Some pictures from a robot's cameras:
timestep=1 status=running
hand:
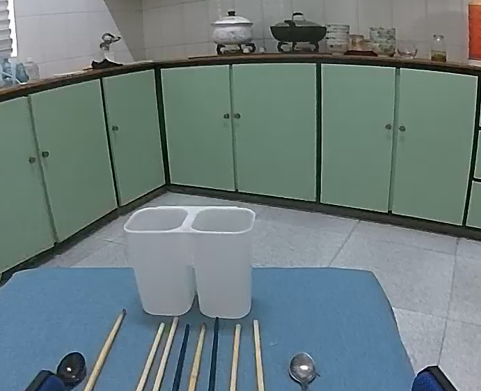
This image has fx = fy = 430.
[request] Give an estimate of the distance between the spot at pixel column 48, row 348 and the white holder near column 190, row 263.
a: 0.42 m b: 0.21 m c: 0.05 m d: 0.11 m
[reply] b: 0.21 m
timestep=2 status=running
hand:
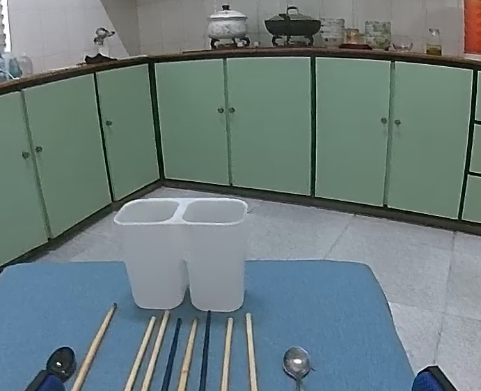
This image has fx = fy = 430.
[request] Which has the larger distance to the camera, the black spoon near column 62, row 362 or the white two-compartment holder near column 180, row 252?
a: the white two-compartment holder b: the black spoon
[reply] a: the white two-compartment holder
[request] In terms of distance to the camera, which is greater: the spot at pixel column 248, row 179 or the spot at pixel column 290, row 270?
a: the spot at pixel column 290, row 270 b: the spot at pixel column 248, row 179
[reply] b: the spot at pixel column 248, row 179
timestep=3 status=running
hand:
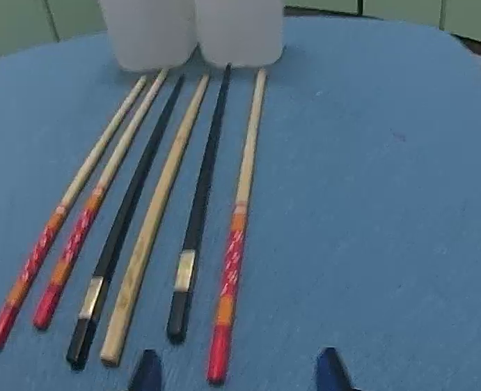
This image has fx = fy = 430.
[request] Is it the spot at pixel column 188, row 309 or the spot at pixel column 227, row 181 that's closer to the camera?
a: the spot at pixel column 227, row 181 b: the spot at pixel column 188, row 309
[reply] b: the spot at pixel column 188, row 309
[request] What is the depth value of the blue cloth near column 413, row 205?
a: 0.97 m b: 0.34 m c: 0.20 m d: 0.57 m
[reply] c: 0.20 m
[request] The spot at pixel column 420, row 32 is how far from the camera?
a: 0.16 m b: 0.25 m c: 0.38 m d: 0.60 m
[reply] c: 0.38 m
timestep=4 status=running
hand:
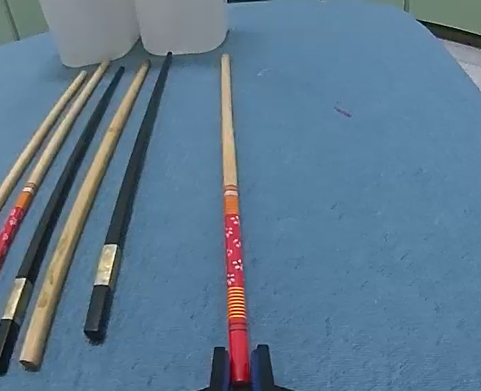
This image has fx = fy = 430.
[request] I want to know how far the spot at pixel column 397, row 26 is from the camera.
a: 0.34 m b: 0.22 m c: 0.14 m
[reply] a: 0.34 m
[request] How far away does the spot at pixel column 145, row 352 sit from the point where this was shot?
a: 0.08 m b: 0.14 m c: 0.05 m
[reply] b: 0.14 m
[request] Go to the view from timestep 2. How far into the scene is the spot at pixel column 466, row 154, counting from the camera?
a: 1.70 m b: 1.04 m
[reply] a: 1.70 m
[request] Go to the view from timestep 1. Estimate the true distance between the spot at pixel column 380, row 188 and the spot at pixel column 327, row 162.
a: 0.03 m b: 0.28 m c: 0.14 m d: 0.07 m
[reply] b: 0.28 m
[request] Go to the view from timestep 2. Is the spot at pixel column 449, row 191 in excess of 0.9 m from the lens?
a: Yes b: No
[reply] a: Yes
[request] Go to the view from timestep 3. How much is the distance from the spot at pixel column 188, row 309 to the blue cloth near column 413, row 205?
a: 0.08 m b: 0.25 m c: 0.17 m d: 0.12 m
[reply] d: 0.12 m
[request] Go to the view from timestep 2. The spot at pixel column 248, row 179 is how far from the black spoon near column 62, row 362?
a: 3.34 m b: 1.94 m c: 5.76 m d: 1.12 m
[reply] b: 1.94 m
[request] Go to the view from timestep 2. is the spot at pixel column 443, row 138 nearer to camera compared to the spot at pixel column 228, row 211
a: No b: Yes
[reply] a: No
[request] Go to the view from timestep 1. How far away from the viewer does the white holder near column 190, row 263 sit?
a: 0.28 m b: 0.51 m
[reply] b: 0.51 m
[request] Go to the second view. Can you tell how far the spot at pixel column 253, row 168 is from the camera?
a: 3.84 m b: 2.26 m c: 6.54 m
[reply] b: 2.26 m
